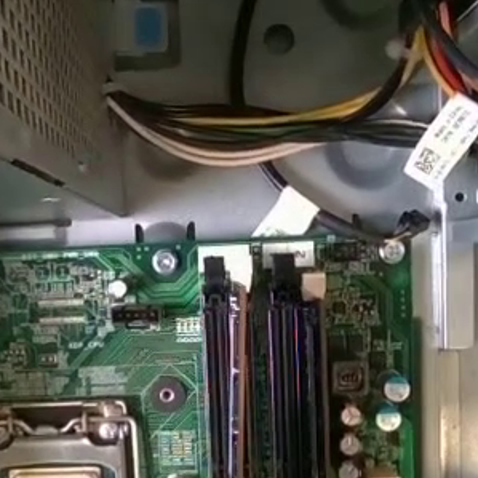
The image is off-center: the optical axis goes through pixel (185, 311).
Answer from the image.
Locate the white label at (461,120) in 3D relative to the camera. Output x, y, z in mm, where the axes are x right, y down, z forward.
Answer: (74, -51, 170)
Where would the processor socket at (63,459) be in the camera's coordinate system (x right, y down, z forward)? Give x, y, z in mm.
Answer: (-40, 48, 205)
